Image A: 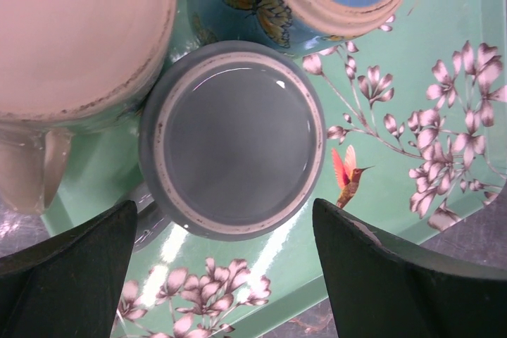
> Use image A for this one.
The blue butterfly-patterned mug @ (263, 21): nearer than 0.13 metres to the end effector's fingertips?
Yes
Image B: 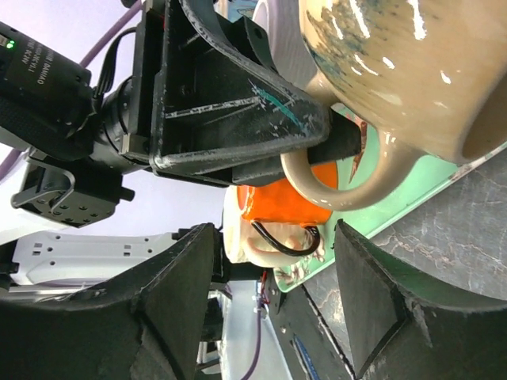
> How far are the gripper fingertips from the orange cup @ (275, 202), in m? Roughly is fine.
About 0.17 metres
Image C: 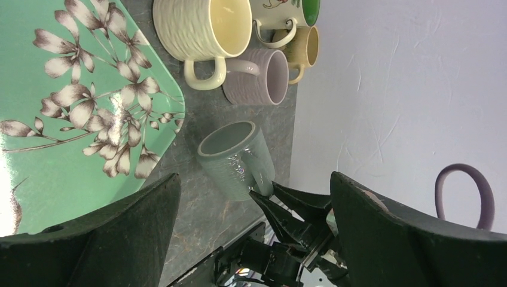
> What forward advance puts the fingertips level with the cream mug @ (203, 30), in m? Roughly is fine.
About 0.20 metres
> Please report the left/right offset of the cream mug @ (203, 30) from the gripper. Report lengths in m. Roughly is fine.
Left 0.06 metres
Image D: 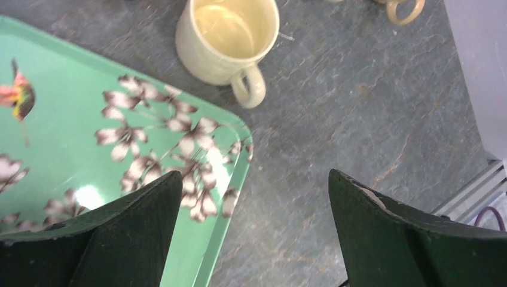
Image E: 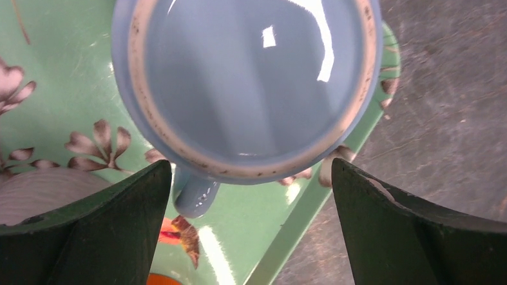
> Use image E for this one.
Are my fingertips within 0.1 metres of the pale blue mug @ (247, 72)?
Yes
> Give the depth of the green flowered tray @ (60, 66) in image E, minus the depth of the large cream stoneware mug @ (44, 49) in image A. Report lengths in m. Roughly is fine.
0.09 metres
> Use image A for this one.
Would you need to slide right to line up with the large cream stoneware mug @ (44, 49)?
No
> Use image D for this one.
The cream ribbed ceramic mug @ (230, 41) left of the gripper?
Yes
